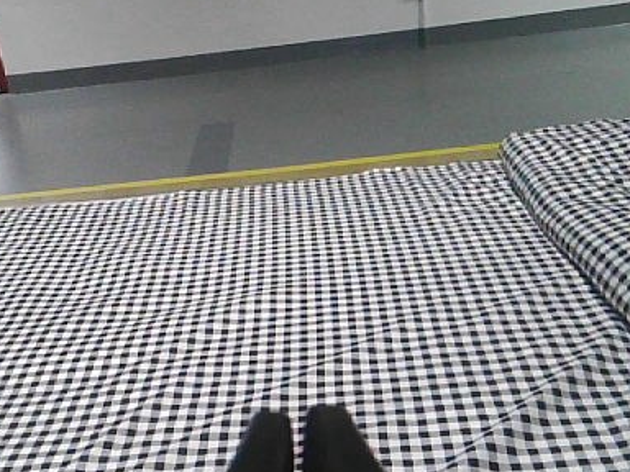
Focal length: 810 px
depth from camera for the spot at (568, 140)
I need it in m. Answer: 1.369 m
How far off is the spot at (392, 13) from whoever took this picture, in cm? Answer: 458.2 cm
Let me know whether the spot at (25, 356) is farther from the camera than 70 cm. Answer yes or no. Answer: Yes
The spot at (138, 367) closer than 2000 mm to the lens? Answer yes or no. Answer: Yes
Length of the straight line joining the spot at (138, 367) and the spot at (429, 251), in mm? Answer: 453 mm
